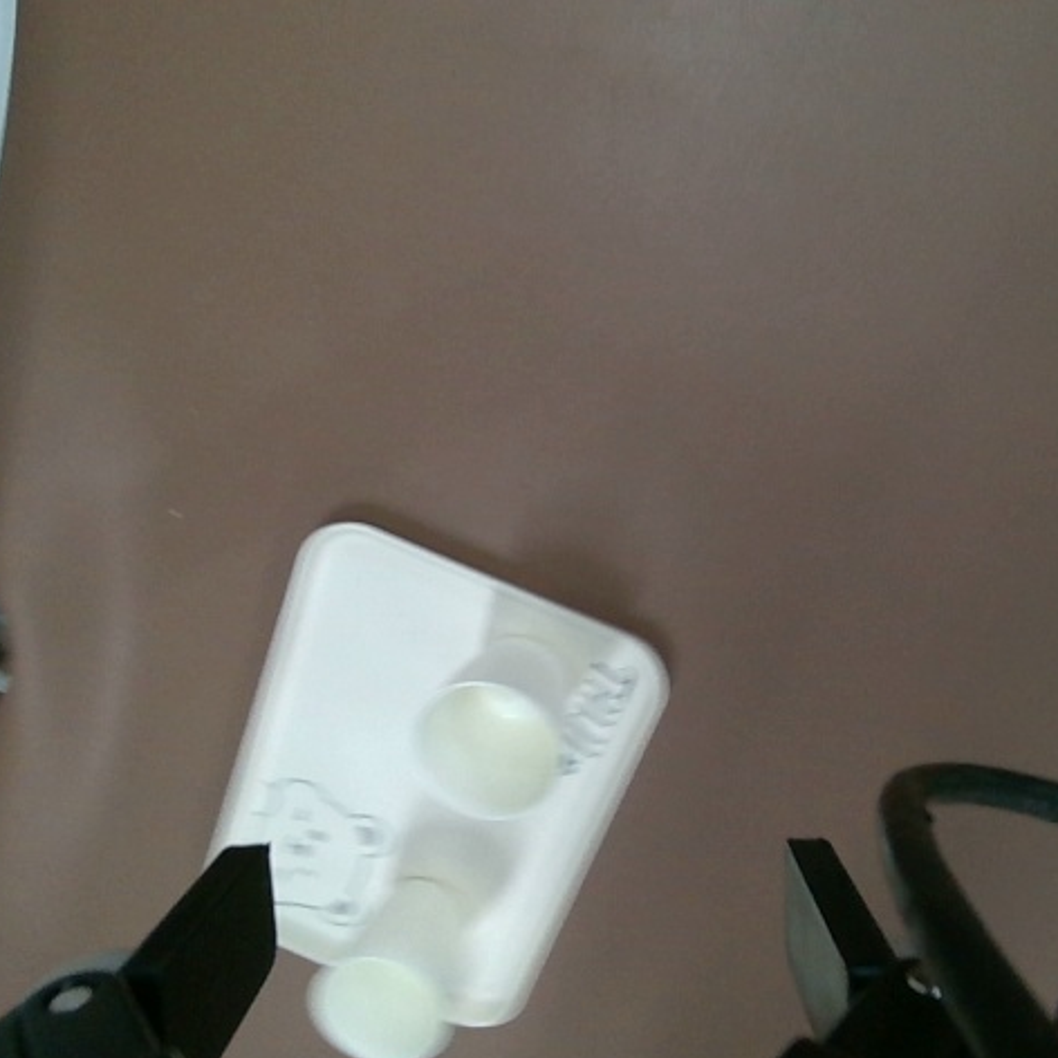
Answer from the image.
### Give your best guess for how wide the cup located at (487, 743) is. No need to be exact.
0.07 meters.

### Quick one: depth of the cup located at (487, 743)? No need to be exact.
0.47 meters.

